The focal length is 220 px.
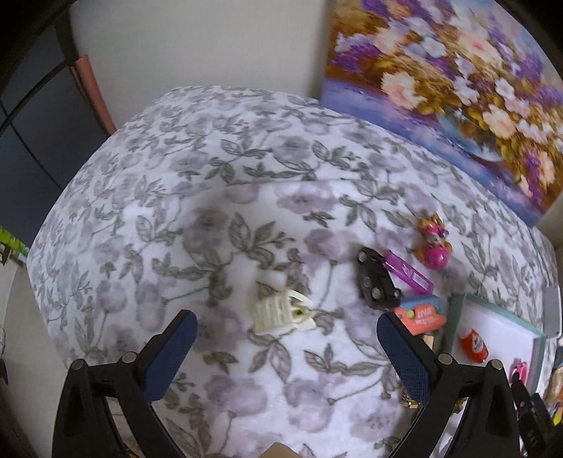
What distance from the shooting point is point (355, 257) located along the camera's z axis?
23.4 centimetres

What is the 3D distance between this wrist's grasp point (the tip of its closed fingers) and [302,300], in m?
0.046

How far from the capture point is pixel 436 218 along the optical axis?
0.761 ft

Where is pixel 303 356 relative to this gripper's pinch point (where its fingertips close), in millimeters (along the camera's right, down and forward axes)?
(18, 71, 61)

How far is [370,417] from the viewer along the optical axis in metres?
0.159

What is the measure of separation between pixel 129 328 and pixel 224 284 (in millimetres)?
137

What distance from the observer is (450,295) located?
209mm

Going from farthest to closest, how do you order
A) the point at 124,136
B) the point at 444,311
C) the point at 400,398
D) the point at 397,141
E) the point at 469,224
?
the point at 124,136
the point at 397,141
the point at 469,224
the point at 444,311
the point at 400,398

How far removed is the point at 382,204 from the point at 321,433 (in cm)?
28.2

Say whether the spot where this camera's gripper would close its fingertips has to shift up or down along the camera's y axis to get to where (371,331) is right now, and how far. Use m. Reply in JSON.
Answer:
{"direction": "down", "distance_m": 0.052}

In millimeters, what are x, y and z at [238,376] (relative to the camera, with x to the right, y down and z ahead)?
(-46, 126, 183)

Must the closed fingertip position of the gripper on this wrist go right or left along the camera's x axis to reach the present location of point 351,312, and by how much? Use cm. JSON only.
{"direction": "right", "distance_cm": 6.9}

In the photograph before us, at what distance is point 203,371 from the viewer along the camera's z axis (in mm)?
184

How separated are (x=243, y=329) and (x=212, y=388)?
73 millimetres

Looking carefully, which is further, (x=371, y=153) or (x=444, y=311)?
(x=371, y=153)

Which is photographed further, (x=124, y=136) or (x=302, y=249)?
(x=124, y=136)

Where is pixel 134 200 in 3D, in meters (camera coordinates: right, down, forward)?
(-0.238, -0.074, 0.276)

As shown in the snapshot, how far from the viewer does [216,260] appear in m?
0.235

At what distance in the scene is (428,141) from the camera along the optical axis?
0.311 m

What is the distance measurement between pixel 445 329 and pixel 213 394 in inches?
10.58

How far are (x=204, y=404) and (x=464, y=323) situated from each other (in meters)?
0.302

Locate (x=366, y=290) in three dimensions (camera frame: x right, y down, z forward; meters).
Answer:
(0.079, 0.041, 0.197)

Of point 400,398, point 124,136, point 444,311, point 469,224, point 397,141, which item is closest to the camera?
point 400,398

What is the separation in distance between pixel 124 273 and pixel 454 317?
1.342 feet

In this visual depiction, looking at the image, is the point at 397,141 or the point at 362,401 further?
the point at 397,141

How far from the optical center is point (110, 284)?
0.220 m

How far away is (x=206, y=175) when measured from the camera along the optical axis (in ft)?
0.957
